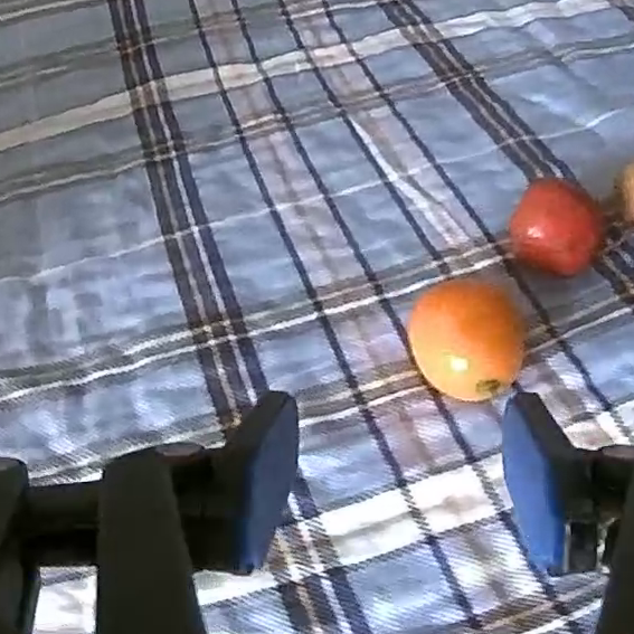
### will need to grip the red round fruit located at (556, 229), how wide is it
2.9 centimeters

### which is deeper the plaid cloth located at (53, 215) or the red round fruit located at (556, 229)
the plaid cloth

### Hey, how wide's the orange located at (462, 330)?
3.1 centimeters

